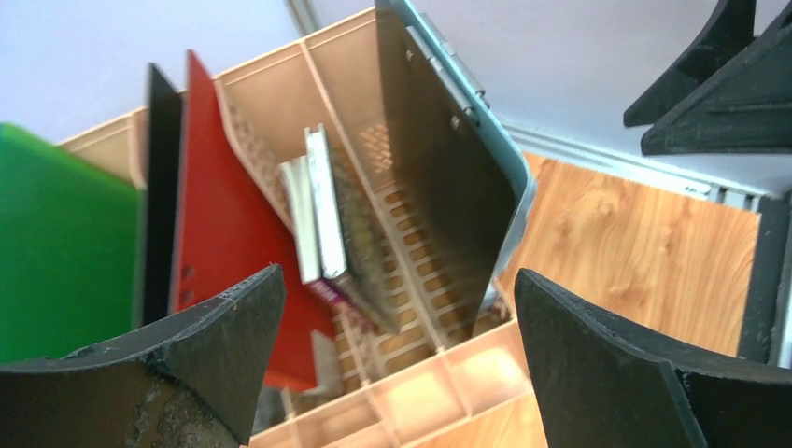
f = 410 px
In photo terms, if a rope tied to the green folder located at (67, 204) is pulled rightwards, does the green folder located at (67, 204) move toward the centre or away from the centre?
a) away from the centre b) toward the centre
b)
Which half of the photo could be discarded by mistake without losing the green folder located at (67, 204), right or left?
a) right b) left
a)
